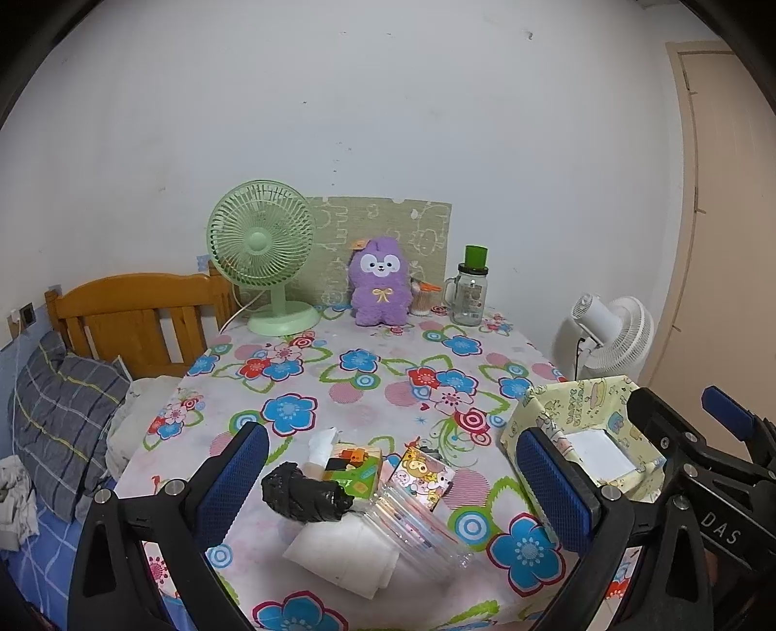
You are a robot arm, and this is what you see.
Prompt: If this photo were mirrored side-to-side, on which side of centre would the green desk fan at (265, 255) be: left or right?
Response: right

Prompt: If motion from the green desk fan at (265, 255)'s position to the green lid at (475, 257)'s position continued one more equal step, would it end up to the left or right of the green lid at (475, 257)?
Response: right

